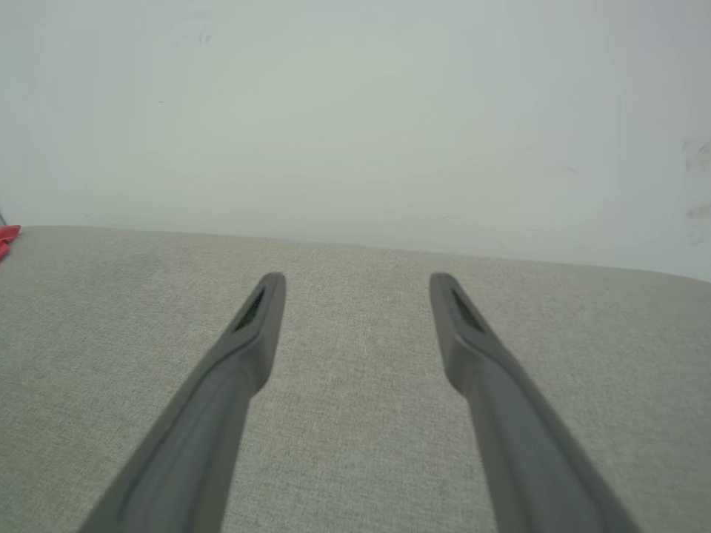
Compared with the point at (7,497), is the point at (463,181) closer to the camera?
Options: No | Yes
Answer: No
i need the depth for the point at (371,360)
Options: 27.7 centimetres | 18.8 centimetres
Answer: 27.7 centimetres
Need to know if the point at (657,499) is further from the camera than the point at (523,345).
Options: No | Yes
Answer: No
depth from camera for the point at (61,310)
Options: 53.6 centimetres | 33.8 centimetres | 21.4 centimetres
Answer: 33.8 centimetres
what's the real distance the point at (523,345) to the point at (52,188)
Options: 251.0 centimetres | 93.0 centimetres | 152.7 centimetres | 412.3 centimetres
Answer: 93.0 centimetres
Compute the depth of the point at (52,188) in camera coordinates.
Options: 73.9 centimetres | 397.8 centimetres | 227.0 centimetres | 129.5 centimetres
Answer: 73.9 centimetres
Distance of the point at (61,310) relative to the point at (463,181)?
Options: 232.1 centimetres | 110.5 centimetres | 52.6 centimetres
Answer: 52.6 centimetres
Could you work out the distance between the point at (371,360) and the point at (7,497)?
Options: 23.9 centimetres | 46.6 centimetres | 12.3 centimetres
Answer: 23.9 centimetres
